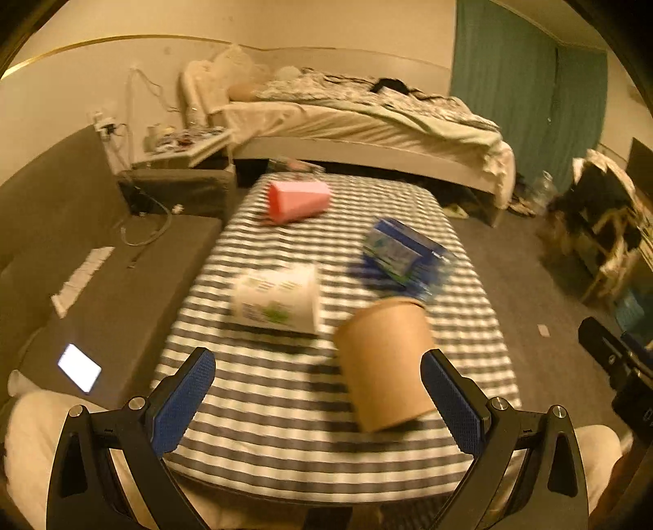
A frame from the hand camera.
Question: Depth of the striped table @ (286,457) from the viewer? Reply in plain English.
Answer: Judging by eye, the striped table @ (286,457) is 16.8 cm from the camera.

Question: is the blue packet @ (404,253) behind pixel (216,97) depth-wise
True or false?
Answer: false

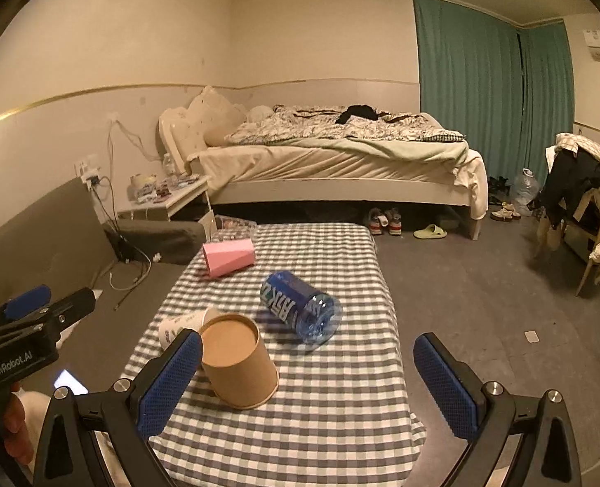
Question: Depth of pixel (311,390) from the viewer? Reply in plain English.
Answer: Judging by eye, pixel (311,390) is 26.7 cm from the camera.

Question: is the cups @ (241,368) behind pixel (481,208) depth-wise
True or false?
Answer: false

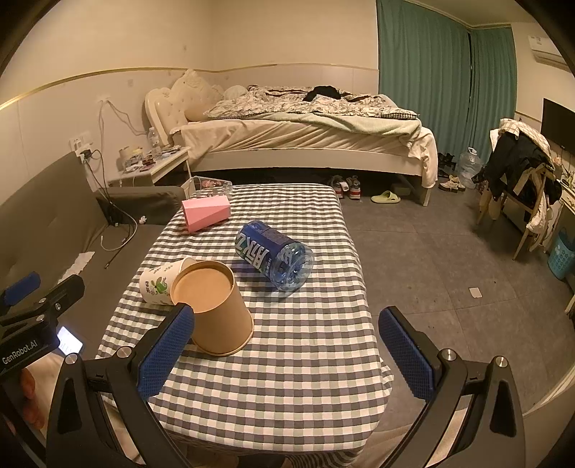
Question: Depth of the pink faceted cup @ (206,214) from the viewer? Reply in plain English.
Answer: Judging by eye, the pink faceted cup @ (206,214) is 42.3 cm from the camera.

Question: is pixel (289,202) behind pixel (199,299) depth-wise
True or false?
Answer: true

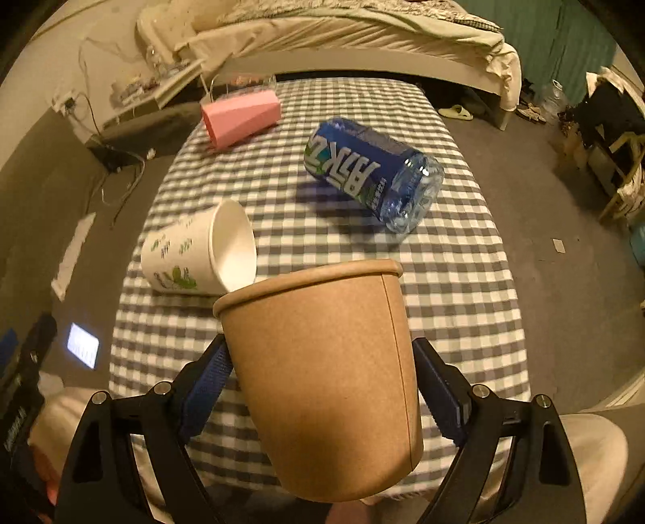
Question: Depth of pixel (148,321) from the viewer? Reply in plain English.
Answer: Judging by eye, pixel (148,321) is 18.9 cm from the camera.

Question: is the brown paper cup @ (327,375) behind the checkered table @ (464,290) depth-wise
True or false?
Answer: false

